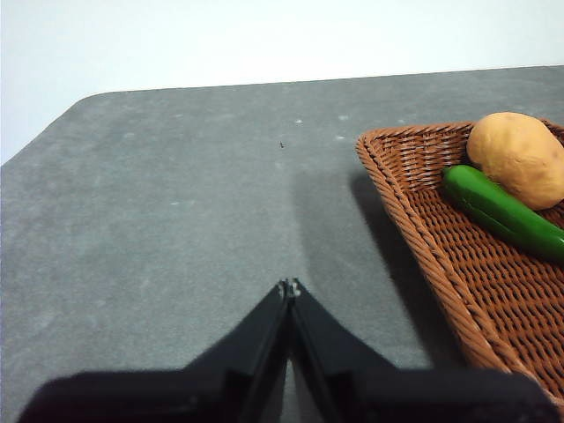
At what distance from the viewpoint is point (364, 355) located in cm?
8.3

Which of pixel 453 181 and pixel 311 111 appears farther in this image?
pixel 311 111

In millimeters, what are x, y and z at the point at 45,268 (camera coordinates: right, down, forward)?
(-196, 45, 324)

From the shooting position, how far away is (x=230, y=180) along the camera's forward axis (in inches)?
17.24

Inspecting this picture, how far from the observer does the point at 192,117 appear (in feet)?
1.998

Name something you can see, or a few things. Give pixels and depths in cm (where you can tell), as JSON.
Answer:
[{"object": "plain green vegetable", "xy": [502, 211], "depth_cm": 30.5}, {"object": "tan potato", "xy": [520, 158], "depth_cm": 31.7}, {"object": "wicker basket", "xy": [414, 211]}]

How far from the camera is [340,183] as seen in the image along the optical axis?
421mm

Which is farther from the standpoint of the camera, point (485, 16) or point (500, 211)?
point (485, 16)

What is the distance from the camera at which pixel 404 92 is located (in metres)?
0.661

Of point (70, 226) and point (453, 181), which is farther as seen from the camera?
point (70, 226)

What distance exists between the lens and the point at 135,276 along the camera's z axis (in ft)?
1.023

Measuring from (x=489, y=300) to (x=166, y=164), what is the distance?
0.367 m

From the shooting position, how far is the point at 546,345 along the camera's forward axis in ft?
0.757

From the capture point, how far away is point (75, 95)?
0.728m

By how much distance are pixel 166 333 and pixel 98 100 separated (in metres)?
0.570

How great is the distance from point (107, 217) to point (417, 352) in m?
0.299

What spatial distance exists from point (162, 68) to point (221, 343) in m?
0.722

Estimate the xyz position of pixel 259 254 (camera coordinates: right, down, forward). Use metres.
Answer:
(-0.024, 0.035, 0.329)
